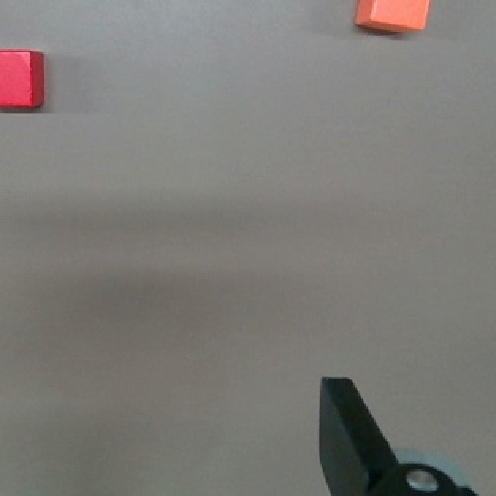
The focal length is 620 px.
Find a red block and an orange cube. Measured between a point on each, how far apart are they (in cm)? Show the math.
Red block: pixel (10, 73), depth ~ 53.7 cm
Orange cube: pixel (393, 2), depth ~ 52.8 cm
Offset in the image plane ~ 33.8 cm
Depth offset = 53.7 - 52.8 = 0.9 cm
Straight-line distance = sqrt(offset in the image plane**2 + depth offset**2) = sqrt(33.8**2 + 0.9**2) = 33.8 cm
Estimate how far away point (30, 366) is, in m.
0.628
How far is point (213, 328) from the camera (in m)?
0.627
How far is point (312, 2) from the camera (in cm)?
57.3
